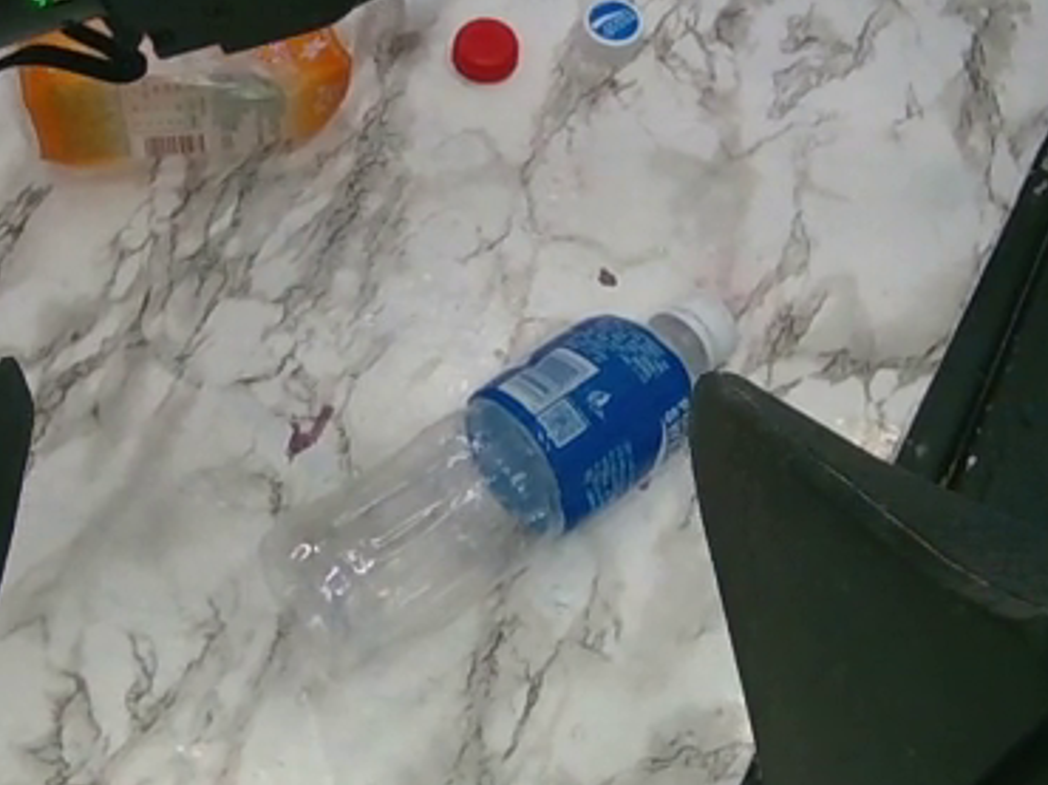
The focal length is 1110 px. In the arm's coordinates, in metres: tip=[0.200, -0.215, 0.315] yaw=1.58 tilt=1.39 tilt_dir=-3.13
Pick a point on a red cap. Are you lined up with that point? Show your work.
Red cap: pixel (485, 52)
Going straight down, the gripper lands at: (392, 707)
Error right in the picture ≈ 0.044 m
Error up in the picture ≈ 0.294 m
Picture right, in the arm's axes = (cos(yaw), sin(yaw)) = (cos(1.58), sin(1.58)) = (-0.009, 1.000)
Picture up, in the arm's axes = (-sin(yaw), cos(yaw)) = (-1.000, -0.009)
Move = error right × picture right + error up × picture up = 0.044 × (-0.009, 1.000) + 0.294 × (-1.000, -0.009) = (-0.294, 0.041) m
Goal = tip + move = (0.200, -0.215) + (-0.294, 0.041) = (-0.094, -0.174) m
Distance to move = √((-0.294)² + 0.041²) = 0.297 m
Lined up (within 0.02 m)? 0.297 ≥ 0.02, so no
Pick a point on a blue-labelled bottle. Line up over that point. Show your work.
Blue-labelled bottle: pixel (383, 556)
Going straight down, the gripper lands at: (392, 707)
Error right in the picture ≈ -0.003 m
Error up in the picture ≈ 0.056 m
Picture right, in the arm's axes = (cos(yaw), sin(yaw)) = (cos(1.58), sin(1.58)) = (-0.009, 1.000)
Picture up, in the arm's axes = (-sin(yaw), cos(yaw)) = (-1.000, -0.009)
Move = error right × picture right + error up × picture up = -0.003 × (-0.009, 1.000) + 0.056 × (-1.000, -0.009) = (-0.056, -0.004) m
Goal = tip + move = (0.200, -0.215) + (-0.056, -0.004) = (0.144, -0.219) m
Distance to move = √((-0.056)² + (-0.004)²) = 0.056 m
Lined up before moving (within 0.02 m)? 0.056 ≥ 0.02, so no
